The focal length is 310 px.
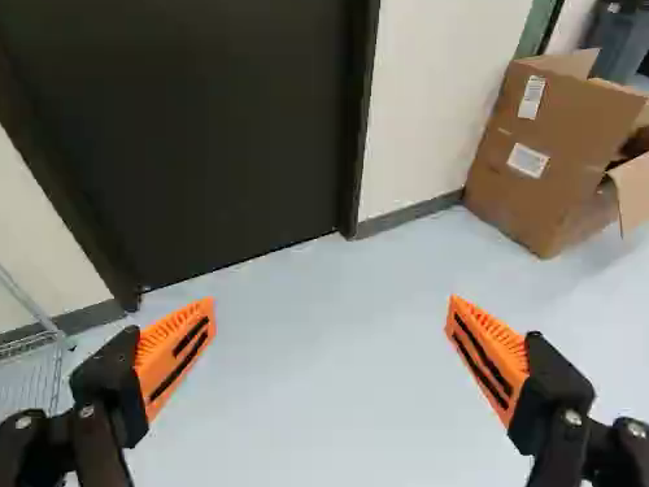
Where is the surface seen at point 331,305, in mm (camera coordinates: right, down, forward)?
(23, 221, 1117)

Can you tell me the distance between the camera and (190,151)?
0.956 meters

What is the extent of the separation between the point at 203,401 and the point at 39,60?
37.37 inches

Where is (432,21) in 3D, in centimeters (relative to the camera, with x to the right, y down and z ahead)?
(34.4, -70.9, 96.5)

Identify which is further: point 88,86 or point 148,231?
point 148,231

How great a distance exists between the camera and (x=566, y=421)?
0.339 ft

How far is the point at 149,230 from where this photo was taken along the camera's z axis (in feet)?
3.426

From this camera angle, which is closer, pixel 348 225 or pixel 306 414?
pixel 306 414

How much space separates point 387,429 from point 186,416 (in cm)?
54.1

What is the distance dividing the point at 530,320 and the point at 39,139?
5.044 feet

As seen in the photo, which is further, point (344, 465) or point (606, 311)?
point (606, 311)

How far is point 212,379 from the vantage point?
924 mm

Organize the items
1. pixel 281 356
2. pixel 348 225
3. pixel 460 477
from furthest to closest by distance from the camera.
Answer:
pixel 348 225 → pixel 281 356 → pixel 460 477

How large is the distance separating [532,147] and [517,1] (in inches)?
20.21

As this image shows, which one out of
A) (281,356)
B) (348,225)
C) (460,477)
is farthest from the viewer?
(348,225)

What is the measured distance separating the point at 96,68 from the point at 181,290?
742mm

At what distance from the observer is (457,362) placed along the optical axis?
3.156ft

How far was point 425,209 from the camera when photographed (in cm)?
148.3

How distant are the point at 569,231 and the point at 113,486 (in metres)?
1.531

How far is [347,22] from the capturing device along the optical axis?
92.4 centimetres

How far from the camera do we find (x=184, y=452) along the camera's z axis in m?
0.791

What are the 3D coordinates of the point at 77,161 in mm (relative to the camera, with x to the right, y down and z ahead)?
(-686, -227, 842)

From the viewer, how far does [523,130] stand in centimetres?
120.1
